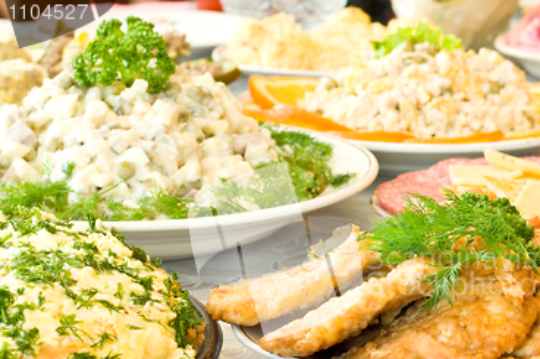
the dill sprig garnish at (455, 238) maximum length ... 9.6 centimetres
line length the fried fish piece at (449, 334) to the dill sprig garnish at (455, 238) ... 5.7 centimetres
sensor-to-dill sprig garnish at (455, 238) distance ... 63.1 centimetres
